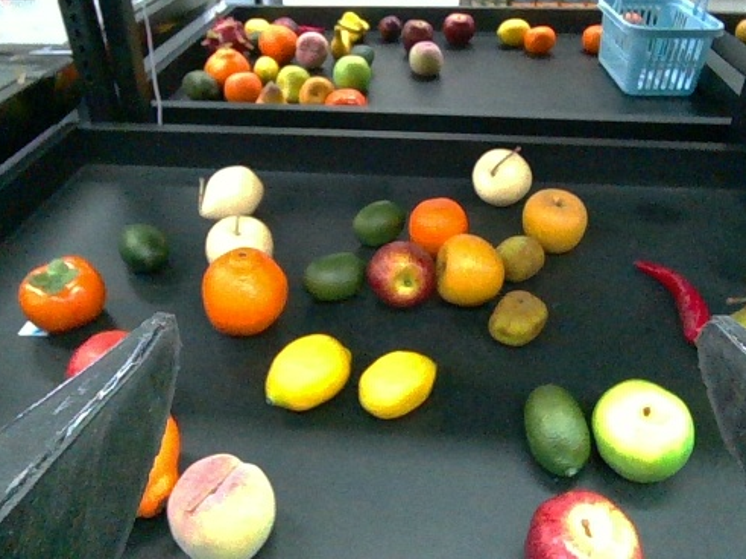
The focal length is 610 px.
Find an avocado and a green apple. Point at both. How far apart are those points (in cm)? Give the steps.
Avocado: at (556, 427), depth ≈ 55.2 cm
Green apple: at (643, 427), depth ≈ 53.4 cm
Offset across the image ≈ 7.3 cm
Depth offset = 55.2 - 53.4 = 1.8 cm
Straight-line distance = sqrt(offset across the image^2 + depth offset^2) = sqrt(7.3^2 + 1.8^2) = 7.5 cm
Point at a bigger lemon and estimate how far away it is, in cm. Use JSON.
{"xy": [310, 371], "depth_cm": 60.0}
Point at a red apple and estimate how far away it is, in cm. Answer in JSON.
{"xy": [400, 272], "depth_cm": 72.9}
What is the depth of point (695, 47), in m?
1.484
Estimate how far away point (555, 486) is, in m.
0.545
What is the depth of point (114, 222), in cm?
91.5
